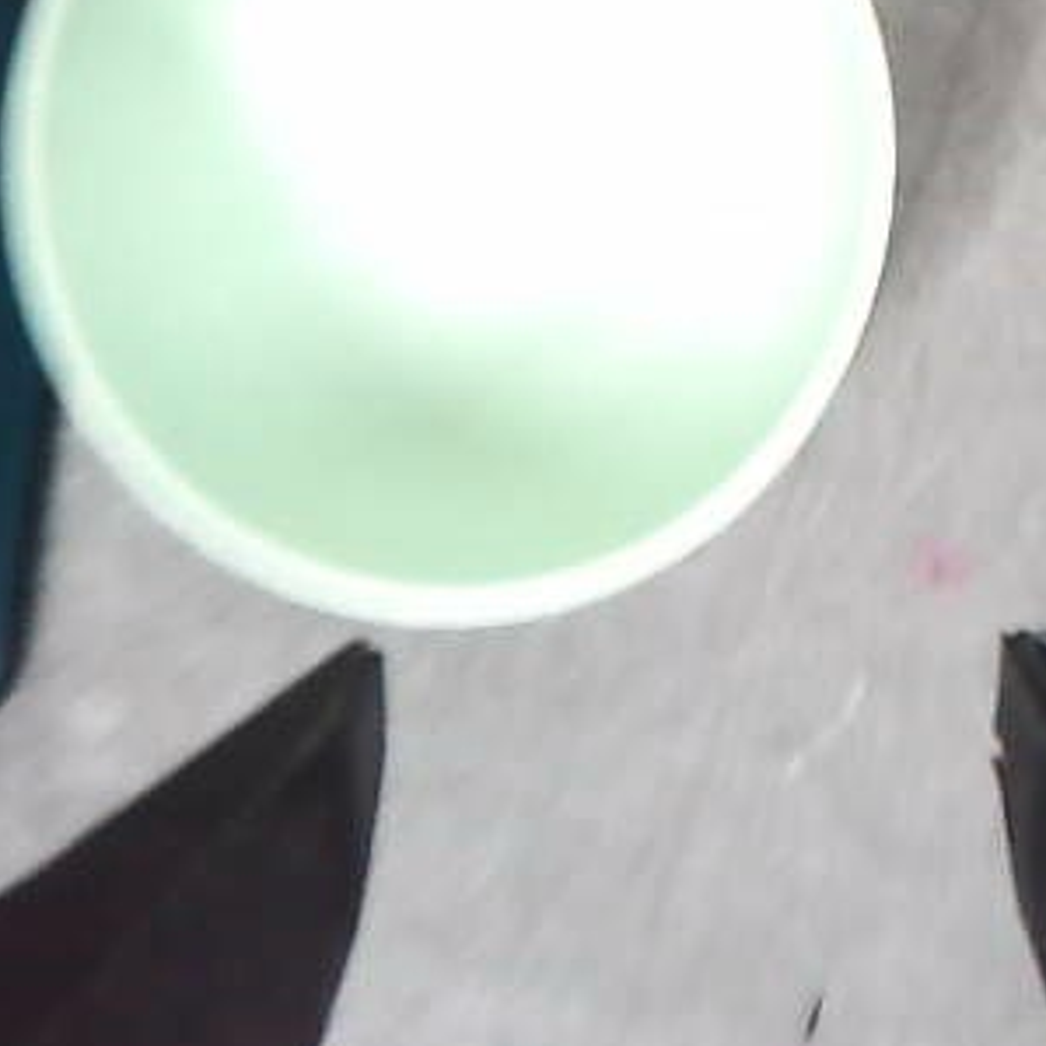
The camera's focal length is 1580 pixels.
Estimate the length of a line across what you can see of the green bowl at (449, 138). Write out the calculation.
Actual size ≈ 13.7 cm
Edge pixels: (5, 162), (893, 162)
Size in pixels = 893 - 5 = 888 px
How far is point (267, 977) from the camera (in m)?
0.097
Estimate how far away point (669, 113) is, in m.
0.287
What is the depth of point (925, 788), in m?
0.285
